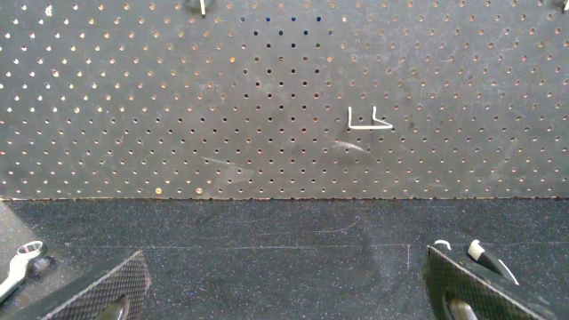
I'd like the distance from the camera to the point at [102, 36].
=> It's roughly 11.7 inches from the lens.
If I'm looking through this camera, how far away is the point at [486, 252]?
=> That's 10.8 inches.
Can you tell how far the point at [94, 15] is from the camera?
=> The camera is 11.4 inches from the point at [94, 15].
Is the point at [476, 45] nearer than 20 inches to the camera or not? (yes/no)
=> yes
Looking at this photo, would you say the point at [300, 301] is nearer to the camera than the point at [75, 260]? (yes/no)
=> yes
